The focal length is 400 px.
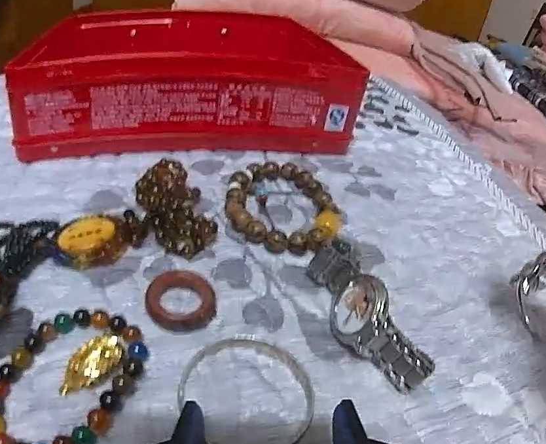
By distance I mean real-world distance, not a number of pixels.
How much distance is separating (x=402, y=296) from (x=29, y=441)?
177 millimetres

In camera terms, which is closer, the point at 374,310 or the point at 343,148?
the point at 374,310

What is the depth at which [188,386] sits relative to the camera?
13.4 cm

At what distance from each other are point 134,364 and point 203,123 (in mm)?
172

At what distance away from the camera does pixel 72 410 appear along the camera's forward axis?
11.6 centimetres

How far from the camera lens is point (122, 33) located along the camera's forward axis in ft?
1.302

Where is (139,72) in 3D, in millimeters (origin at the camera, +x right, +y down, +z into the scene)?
(-80, -95, 227)

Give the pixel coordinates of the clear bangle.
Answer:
(247, 399)

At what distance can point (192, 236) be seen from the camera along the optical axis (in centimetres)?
19.2

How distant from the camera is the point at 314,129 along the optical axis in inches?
11.16

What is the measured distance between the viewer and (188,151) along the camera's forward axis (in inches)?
10.66

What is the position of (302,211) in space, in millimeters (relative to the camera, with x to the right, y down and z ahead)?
(17, -6, 234)

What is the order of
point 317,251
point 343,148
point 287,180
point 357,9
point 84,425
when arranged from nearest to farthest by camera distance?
1. point 84,425
2. point 317,251
3. point 287,180
4. point 343,148
5. point 357,9

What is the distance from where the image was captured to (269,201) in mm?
236

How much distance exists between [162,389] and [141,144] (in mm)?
177

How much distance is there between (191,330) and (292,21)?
0.385 m

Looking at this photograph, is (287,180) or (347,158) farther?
(347,158)

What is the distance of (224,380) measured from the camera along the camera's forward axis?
138 millimetres
